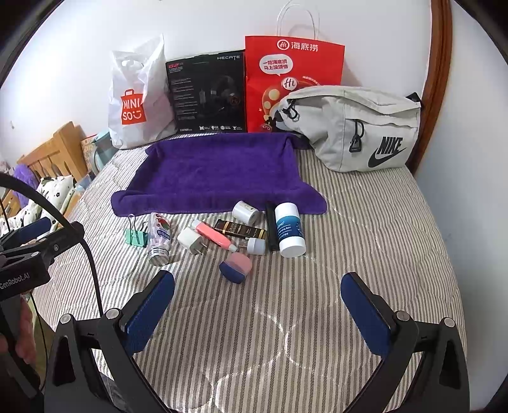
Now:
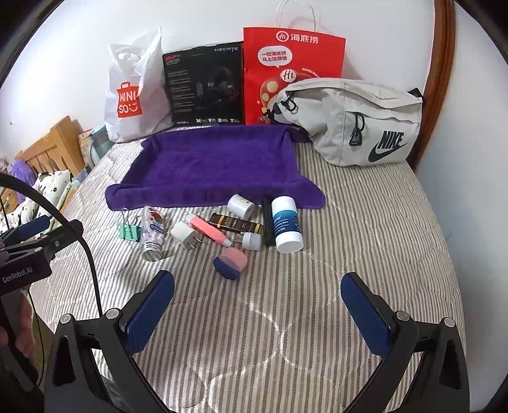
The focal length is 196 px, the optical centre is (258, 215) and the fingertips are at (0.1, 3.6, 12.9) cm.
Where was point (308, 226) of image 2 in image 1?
[310, 231]
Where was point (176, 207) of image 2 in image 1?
[182, 214]
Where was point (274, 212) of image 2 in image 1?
[277, 217]
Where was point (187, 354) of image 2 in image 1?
[194, 355]
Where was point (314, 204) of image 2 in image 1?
[316, 210]
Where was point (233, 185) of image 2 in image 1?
[236, 192]
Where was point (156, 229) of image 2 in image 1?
[162, 235]
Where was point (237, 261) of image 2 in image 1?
[242, 265]
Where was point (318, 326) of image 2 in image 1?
[321, 327]
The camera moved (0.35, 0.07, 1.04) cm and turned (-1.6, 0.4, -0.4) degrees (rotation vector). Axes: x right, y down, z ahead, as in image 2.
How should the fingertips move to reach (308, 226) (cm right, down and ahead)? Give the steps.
Match in image 1: (310, 231)
Lens distortion: small
Without the rotation = (310, 231) rotated by (1.6, -0.4, 0.4) degrees = (308, 226)
Shift in x = 308 - 308 = 0 px, too small to triangulate
Estimated depth ~ 28.9 cm
Right of the camera ~ 7.6 cm
Down from the camera ~ 1.6 cm
Offset = (right, down, depth) - fingertips = (7.6, 1.6, 28.9) - (0.1, 3.6, 12.9) = (7.5, -2.0, 16.0) cm
Between the fingers? no
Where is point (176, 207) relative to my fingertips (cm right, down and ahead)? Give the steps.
Match in image 1: (182, 214)
Lens distortion: small
Without the rotation = (182, 214) rotated by (1.6, -0.4, 0.4) degrees = (180, 208)
Shift in x = 180 - 176 = 4 px, too small to triangulate
Estimated depth ~ 31.2 cm
Right of the camera ~ -13.8 cm
Down from the camera ~ -1.4 cm
Offset = (right, down, depth) - fingertips = (-13.8, -1.4, 31.2) - (0.1, 3.6, 12.9) = (-13.9, -5.0, 18.3) cm
Between the fingers? no
